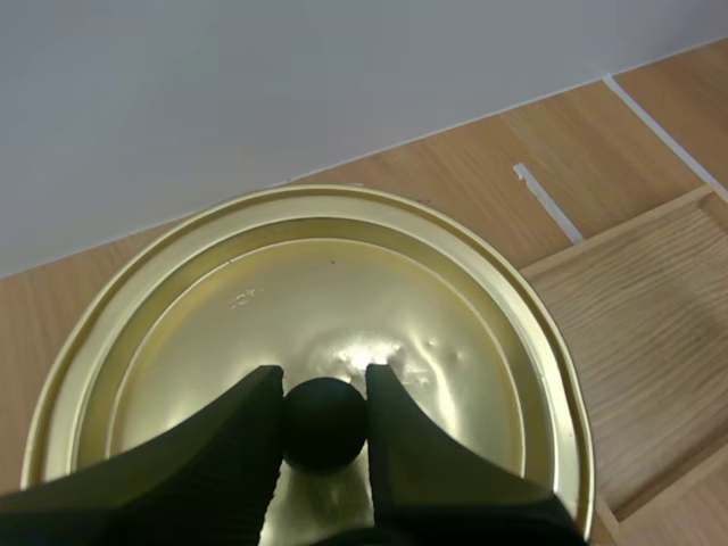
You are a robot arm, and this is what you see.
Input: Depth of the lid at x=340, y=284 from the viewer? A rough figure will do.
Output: Relative to the camera, the lid at x=340, y=284 sits at a depth of 16 cm.
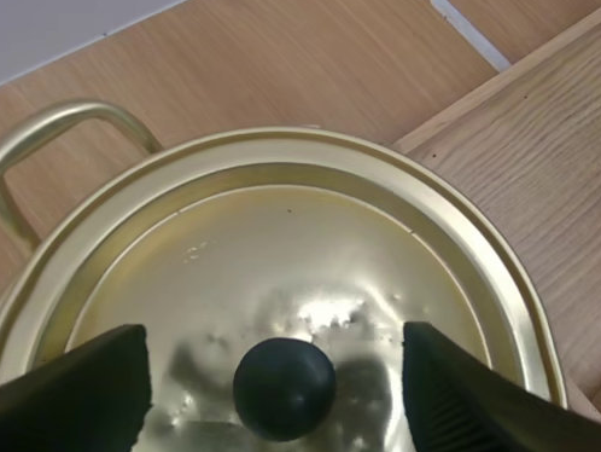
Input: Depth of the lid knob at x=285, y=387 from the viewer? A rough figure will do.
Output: Relative to the camera, the lid knob at x=285, y=387 sits at a depth of 11 cm.
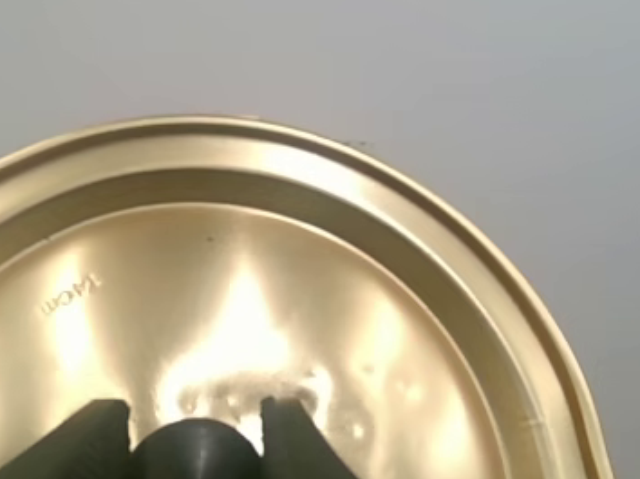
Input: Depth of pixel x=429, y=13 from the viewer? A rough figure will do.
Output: Relative to the camera, pixel x=429, y=13 sits at a depth of 35 cm.
